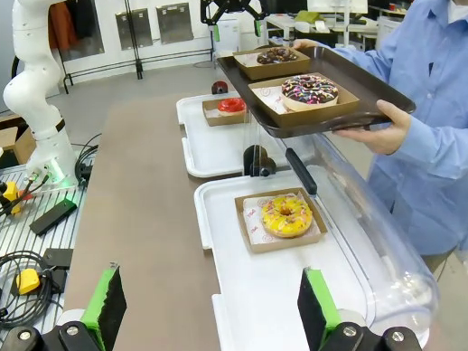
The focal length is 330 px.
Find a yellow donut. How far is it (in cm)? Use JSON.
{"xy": [287, 216], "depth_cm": 57.7}
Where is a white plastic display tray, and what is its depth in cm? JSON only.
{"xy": [212, 148], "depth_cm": 83.9}
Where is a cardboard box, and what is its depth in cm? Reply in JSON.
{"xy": [285, 243], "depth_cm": 55.0}
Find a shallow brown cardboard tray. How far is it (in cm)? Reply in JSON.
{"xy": [301, 65], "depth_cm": 63.5}
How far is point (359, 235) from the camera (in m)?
0.335
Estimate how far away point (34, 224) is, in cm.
88.5
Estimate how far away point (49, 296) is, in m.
0.685
